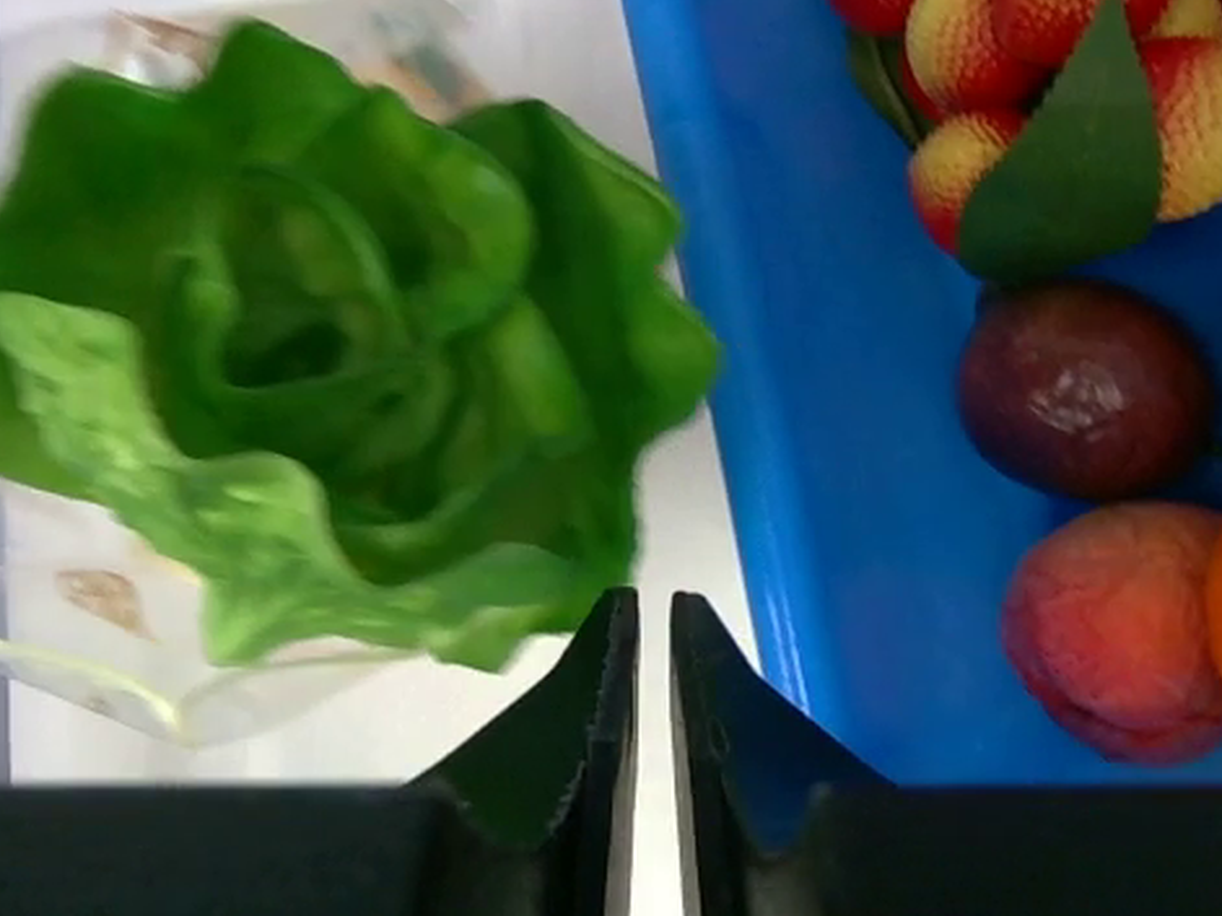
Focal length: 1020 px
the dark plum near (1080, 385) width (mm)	62
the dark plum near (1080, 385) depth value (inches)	9.8
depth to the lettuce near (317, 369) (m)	0.176
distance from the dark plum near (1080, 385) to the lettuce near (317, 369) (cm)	17.7
